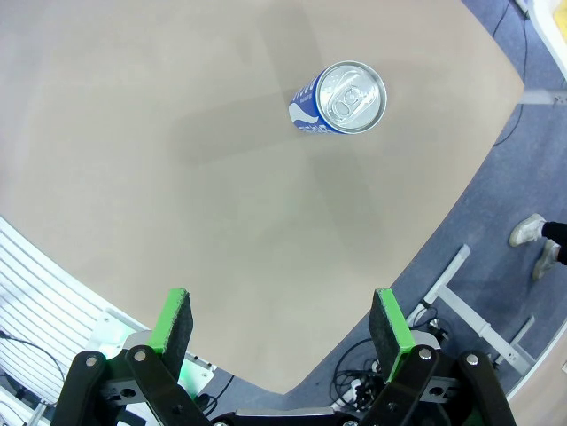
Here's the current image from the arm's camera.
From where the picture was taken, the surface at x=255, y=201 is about 35.5 cm away.
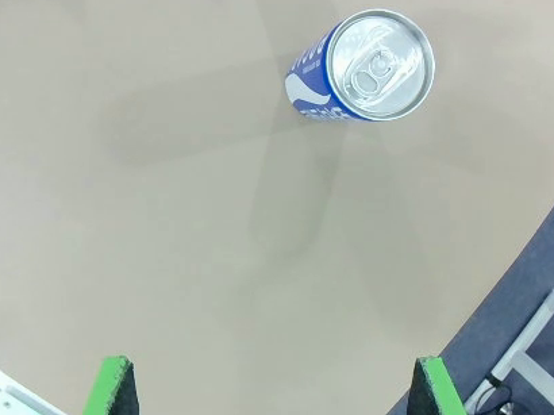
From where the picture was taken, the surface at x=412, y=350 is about 39.5 cm away.
